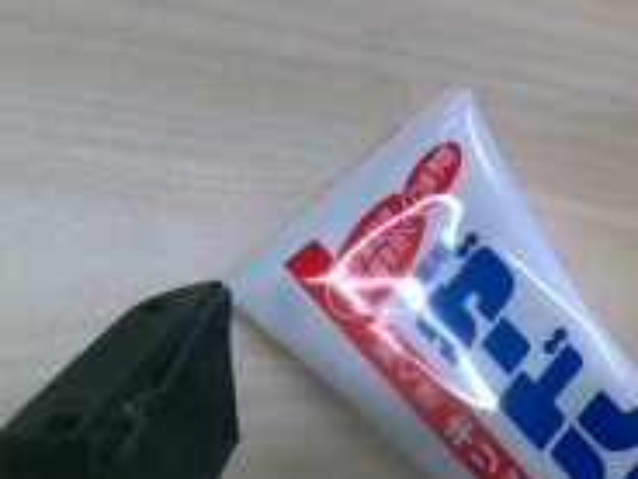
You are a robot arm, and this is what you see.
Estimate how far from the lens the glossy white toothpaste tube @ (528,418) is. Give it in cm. 12.9
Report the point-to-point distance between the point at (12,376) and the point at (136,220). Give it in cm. 3.5
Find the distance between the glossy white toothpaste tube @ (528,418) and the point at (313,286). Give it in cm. 4.5
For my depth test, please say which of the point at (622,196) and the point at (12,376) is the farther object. point at (622,196)
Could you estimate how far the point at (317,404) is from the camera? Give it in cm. 15.0
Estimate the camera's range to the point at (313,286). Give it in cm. 13.6
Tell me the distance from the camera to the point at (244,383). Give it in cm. 14.8
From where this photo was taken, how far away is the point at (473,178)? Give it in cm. 14.0
